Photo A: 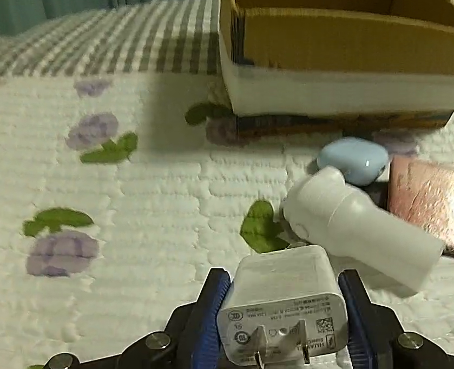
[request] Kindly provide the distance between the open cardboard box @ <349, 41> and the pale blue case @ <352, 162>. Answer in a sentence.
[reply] My estimate is 3.3 inches.
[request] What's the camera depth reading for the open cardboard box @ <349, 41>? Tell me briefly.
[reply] Estimated at 7.4 inches.
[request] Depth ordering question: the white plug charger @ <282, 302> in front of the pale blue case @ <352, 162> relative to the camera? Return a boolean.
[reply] true
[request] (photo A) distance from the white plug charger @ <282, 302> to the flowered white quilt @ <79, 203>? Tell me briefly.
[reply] Straight line: 6.9 inches.
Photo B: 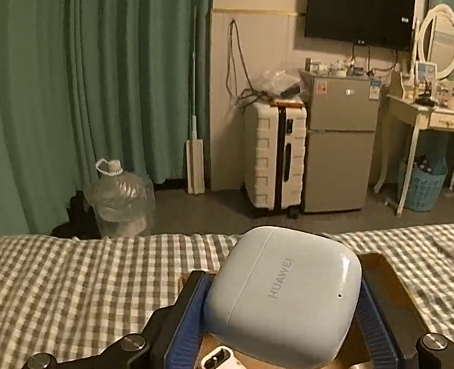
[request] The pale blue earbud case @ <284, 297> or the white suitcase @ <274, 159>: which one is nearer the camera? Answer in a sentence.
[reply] The pale blue earbud case is in front.
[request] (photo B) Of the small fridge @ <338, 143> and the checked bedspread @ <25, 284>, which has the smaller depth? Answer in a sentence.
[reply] The checked bedspread is in front.
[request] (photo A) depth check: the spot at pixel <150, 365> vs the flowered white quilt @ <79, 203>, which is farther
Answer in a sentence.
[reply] It's the flowered white quilt @ <79, 203>.
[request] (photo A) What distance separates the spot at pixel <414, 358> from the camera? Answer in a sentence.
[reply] It's 2.4 inches away.
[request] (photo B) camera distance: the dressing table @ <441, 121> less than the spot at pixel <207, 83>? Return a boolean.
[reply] true
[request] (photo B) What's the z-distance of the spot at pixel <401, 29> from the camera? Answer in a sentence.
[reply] It's roughly 68.4 inches from the lens.
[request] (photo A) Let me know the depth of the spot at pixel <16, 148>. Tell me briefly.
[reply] Roughly 9.8 inches.
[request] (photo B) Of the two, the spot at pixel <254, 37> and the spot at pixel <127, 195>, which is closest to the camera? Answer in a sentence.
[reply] The spot at pixel <127, 195> sits closer.
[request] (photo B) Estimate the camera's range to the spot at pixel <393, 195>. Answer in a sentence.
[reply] The depth is 79.9 inches.
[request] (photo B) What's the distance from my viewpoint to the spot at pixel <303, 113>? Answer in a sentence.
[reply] It's about 63.7 inches away.
